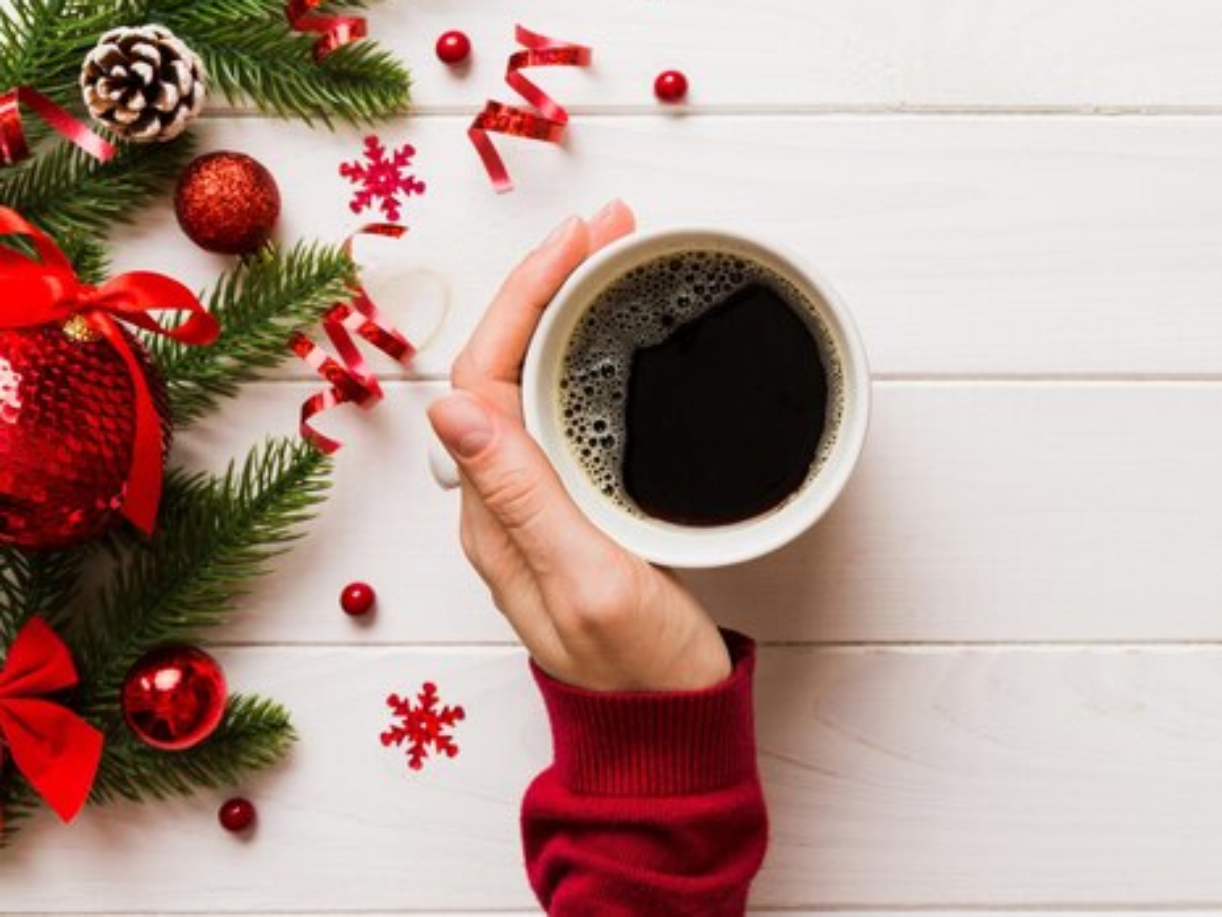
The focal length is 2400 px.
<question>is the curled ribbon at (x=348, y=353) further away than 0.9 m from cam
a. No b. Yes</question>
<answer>a</answer>
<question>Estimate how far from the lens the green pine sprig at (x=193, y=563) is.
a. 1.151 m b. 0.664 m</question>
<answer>b</answer>
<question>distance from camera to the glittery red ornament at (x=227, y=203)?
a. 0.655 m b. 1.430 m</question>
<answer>a</answer>
